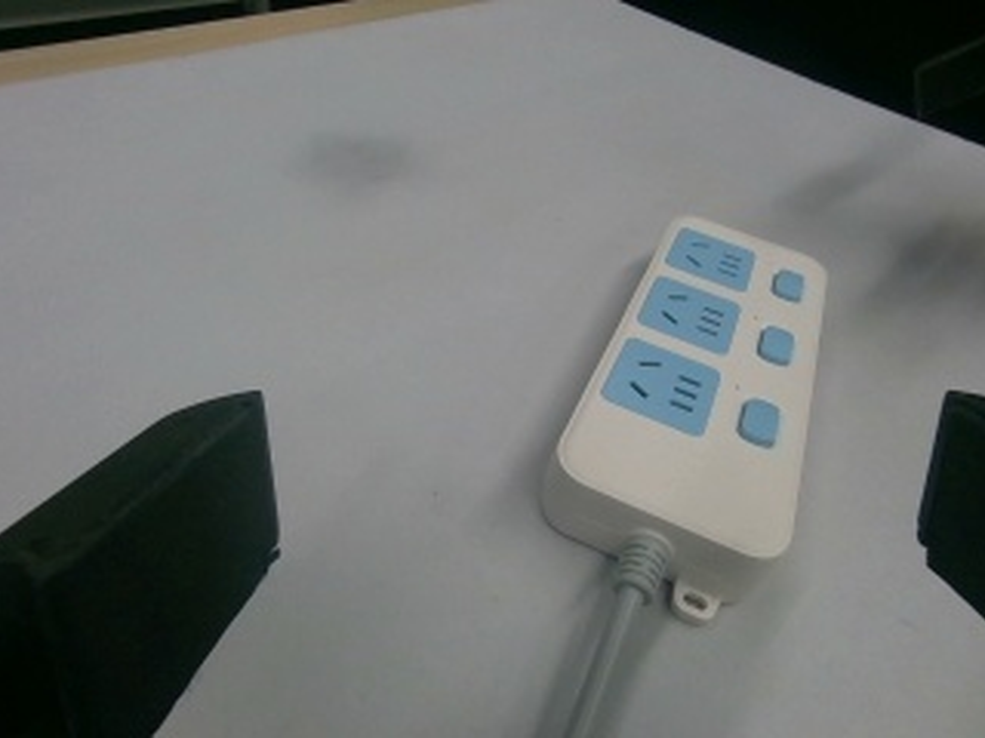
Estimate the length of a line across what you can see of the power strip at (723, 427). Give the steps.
True size: about 7.0 cm
Edges: (601, 366), (802, 466)
Size in the image = sqrt((802 - 601)^2 + (466 - 366)^2) = 225 px
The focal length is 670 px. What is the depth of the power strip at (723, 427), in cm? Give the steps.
Distance = focal length * true size / size in the image = 670 * 7.0 / 225 = 20.8 cm
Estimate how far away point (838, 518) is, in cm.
23.0
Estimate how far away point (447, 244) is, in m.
0.307
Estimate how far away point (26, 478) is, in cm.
19.4
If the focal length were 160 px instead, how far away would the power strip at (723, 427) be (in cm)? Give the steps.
Distance = focal length * true size / size in the image = 160 * 7.0 / 225 = 5.0 cm
